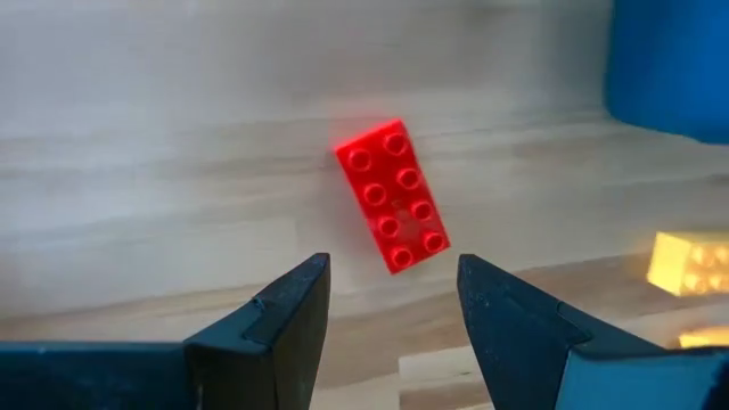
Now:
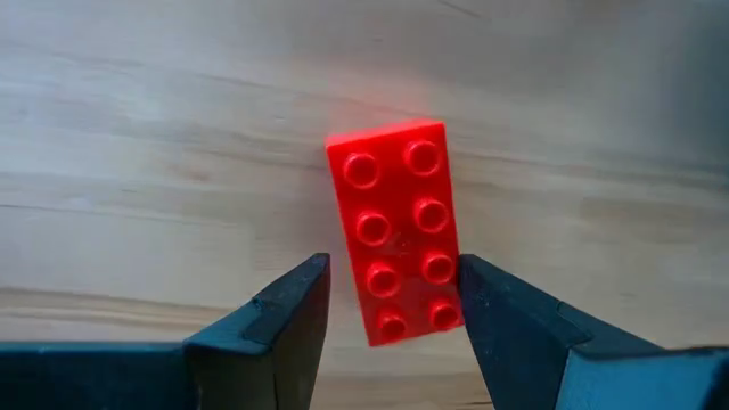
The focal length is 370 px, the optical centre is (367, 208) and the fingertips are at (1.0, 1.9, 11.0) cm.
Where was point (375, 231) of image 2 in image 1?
[377, 196]
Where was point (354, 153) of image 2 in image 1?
[353, 150]
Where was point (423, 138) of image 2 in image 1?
[392, 131]
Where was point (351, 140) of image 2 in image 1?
[349, 142]
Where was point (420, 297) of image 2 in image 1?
[416, 229]
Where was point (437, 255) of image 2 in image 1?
[420, 202]
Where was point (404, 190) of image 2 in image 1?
[389, 166]
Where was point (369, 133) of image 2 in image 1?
[359, 135]
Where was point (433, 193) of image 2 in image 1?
[406, 164]
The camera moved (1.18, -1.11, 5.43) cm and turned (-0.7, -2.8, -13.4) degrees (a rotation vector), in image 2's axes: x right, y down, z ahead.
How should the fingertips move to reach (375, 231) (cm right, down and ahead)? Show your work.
In image 1: (377, 196)
Lens distortion: small
Corrected for the turn = (377, 196) rotated by (0.7, 2.8, 13.4) degrees = (398, 196)
Parallax in y = 196 − 231 = -35 px
Pixels from centre = 196 − 208 = -12 px
Depth = (focal length × move down − pixels from centre × move ahead) / parallax = (370 × (-1.11) − (-12) × 5.43) / (-35) = (-410.7 − (-65.16)) / (-35) = -345.54 / (-35) = 9.9 cm
Right of the camera = (x − centre x) × depth / focal length = (375 − 367) × 9.9 / 370 = 0.2 cm
Down from the camera = (y − centre y) × depth / focal length = (231 − 208) × 9.9 / 370 = 0.6 cm
From the fingertips = (right, down, depth) − fingertips = (0.2, 0.6, 9.9) − (1.0, 1.9, 11.0) = (-0.8, -1.3, -1.1) cm
If I closed now, would that point be between the fingertips? maybe
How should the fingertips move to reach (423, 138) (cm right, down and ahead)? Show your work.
In image 1: (392, 131)
Lens distortion: small
Corrected for the turn = (392, 131) rotated by (0.7, 2.8, 13.4) degrees = (428, 136)
Parallax in x = 428 − 423 = 5 px, too small to triangulate
Depth ≈ 9.8 cm
Right of the camera = (x − centre x) × depth / focal length = (423 − 367) × 9.8 / 370 = 1.5 cm
Down from the camera = (y − centre y) × depth / focal length = (138 − 208) × 9.8 / 370 = -1.9 cm
From the fingertips = (right, down, depth) − fingertips = (1.5, -1.9, 9.8) − (1.0, 1.9, 11.0) = (0.5, -3.8, -1.2) cm
If I closed now, would that point be between the fingertips? no
